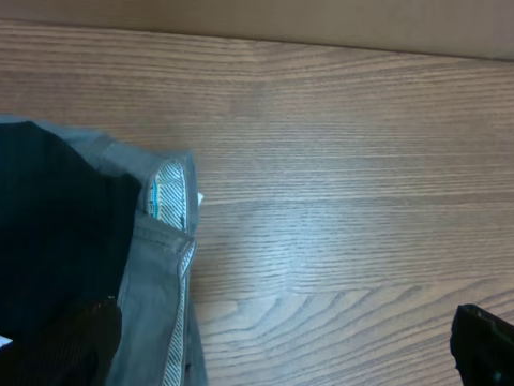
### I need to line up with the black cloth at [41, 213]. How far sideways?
0.128 meters to the left

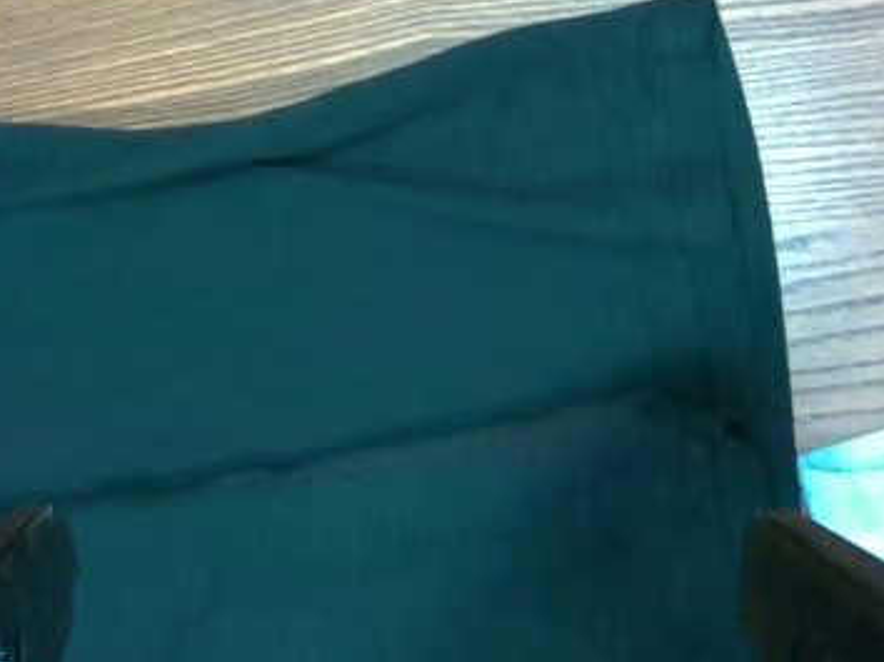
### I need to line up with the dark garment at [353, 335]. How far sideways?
0.024 meters to the left

